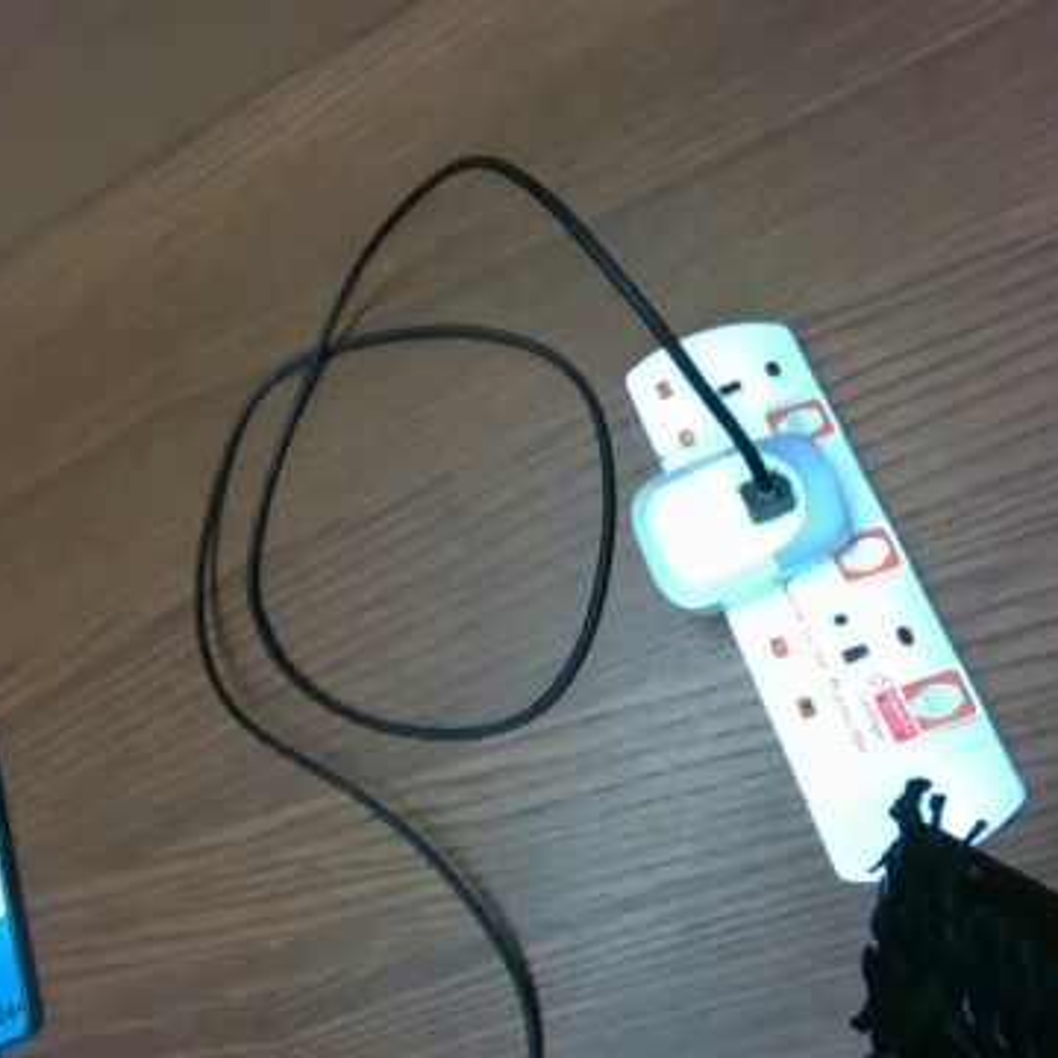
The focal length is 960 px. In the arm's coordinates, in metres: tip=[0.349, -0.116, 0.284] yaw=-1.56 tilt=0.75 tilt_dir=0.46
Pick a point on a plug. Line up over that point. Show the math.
Plug: pixel (733, 539)
Where the gripper would land: (720, 781)
Gap right in the picture ≈ 0.015 m
Gap up in the picture ≈ 0.082 m
Picture right, in the arm's axes = (cos(yaw), sin(yaw)) = (cos(-1.56), sin(-1.56)) = (0.011, -1.000)
Picture up, in the arm's axes = (-sin(yaw), cos(yaw)) = (1.000, 0.011)
Move = gap right × picture right + gap up × picture up = 0.015 × (0.011, -1.000) + 0.082 × (1.000, 0.011) = (0.082, -0.014) m
Target = tip + move = (0.349, -0.116) + (0.082, -0.014) = (0.431, -0.130) m
Length of the move = √(0.082² + (-0.014)²) = 0.083 m
Lined up before moving (within 0.02 m)? 0.083 ≥ 0.02, so no
